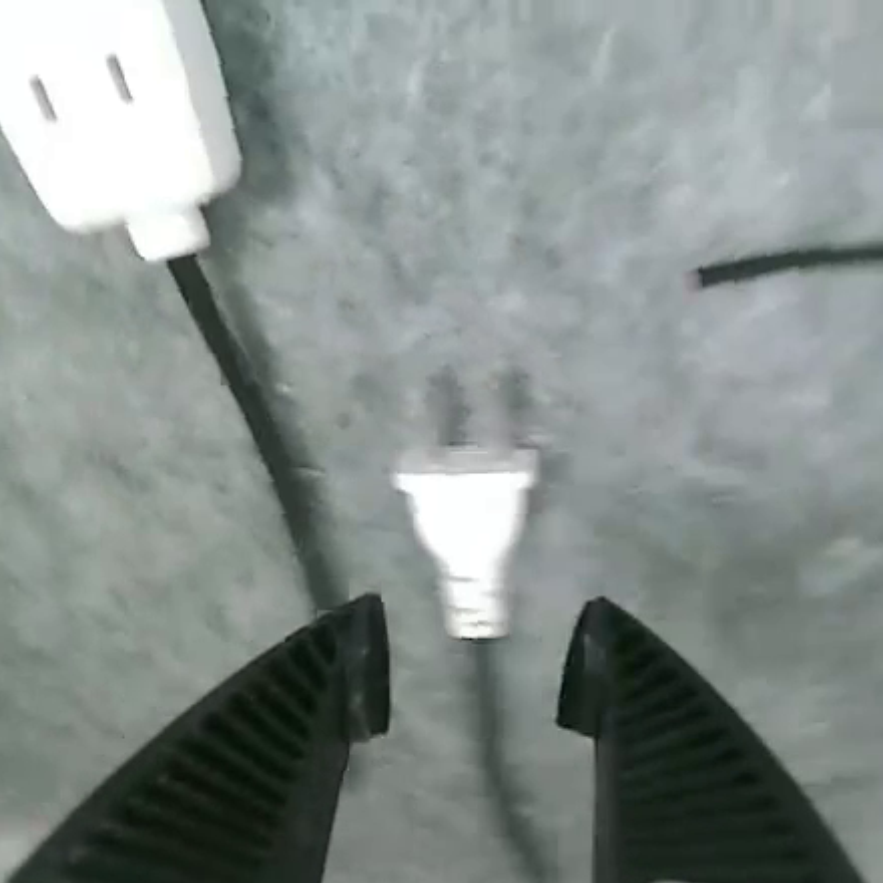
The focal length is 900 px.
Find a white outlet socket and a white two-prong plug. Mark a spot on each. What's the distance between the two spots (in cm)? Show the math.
White outlet socket: pixel (103, 101), depth ~ 13.1 cm
White two-prong plug: pixel (468, 516), depth ~ 17.0 cm
Gap in the image plane ~ 8.1 cm
Depth gap = 17.0 - 13.1 = 3.9 cm
Straight-line distance = sqrt(gap in the image plane**2 + depth gap**2) = sqrt(8.1**2 + 3.9**2) = 9.0 cm
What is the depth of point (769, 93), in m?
0.141
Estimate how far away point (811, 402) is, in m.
0.164
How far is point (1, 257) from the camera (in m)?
0.161
